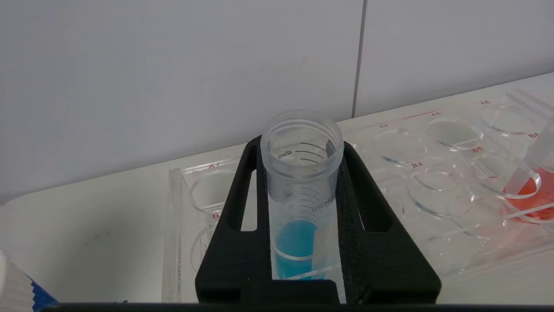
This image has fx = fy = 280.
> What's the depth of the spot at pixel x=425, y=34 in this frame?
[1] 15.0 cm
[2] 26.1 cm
[2] 26.1 cm
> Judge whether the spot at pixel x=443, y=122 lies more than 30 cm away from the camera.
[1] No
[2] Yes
[1] No
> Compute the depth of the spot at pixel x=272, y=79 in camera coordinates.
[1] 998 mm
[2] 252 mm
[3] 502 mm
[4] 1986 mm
[2] 252 mm
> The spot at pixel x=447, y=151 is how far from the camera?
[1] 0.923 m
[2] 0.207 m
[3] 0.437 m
[2] 0.207 m
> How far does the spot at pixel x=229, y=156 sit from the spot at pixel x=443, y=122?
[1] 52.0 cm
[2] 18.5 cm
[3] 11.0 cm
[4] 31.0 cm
[2] 18.5 cm
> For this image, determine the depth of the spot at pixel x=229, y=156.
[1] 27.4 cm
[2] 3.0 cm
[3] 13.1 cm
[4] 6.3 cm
[1] 27.4 cm
